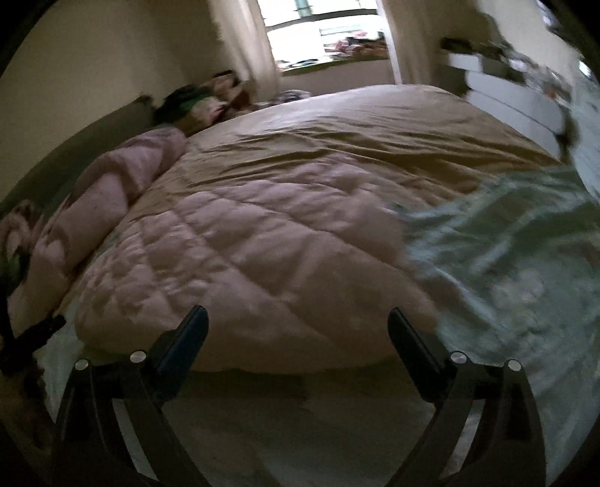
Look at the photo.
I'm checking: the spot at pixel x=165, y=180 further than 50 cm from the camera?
yes

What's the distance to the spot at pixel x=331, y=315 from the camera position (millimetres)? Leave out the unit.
154

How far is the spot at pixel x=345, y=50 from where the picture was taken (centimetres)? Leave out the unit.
176.6

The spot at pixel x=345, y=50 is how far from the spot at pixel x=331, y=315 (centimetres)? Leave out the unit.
272.8

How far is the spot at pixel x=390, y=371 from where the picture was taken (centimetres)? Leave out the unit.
14.9

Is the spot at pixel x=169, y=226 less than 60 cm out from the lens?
yes

